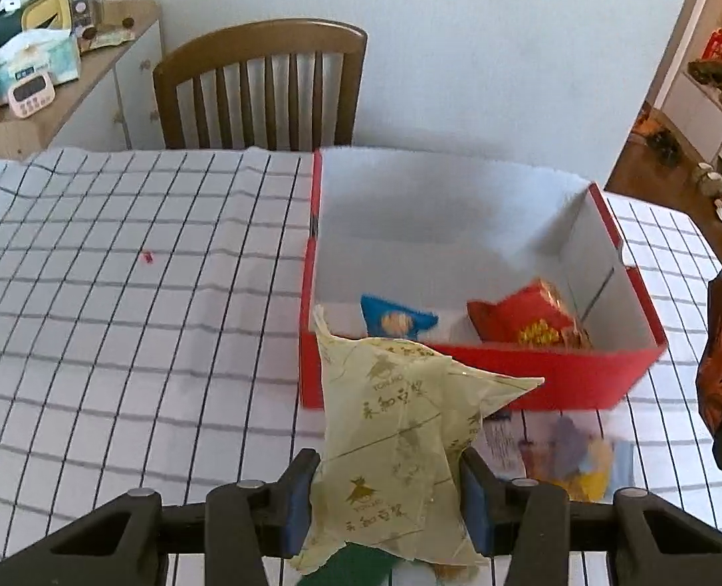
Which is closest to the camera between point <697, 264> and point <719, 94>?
point <697, 264>

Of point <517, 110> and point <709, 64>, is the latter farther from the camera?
yes

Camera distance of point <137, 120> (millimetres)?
approx. 957 mm

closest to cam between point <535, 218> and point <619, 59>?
point <535, 218>

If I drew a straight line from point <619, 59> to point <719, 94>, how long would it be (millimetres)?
approx. 1730 mm

